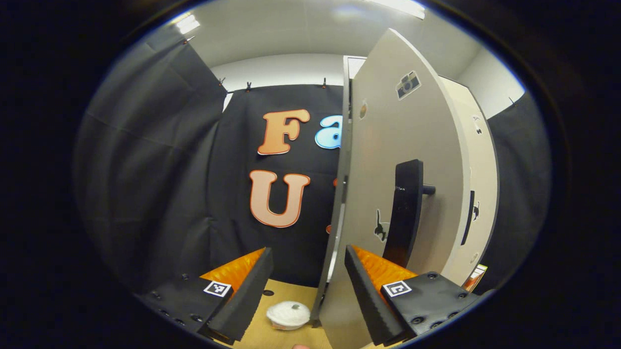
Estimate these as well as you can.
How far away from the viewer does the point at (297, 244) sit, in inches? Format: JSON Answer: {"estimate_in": 30.0}
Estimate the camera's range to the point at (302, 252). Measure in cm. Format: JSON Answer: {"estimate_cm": 75.6}
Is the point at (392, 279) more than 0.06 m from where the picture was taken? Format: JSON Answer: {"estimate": true}
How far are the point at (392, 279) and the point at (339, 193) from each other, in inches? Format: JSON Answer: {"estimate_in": 10.7}
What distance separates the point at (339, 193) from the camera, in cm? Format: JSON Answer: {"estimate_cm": 34.2}
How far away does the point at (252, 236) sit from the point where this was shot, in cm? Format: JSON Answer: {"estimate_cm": 78.9}
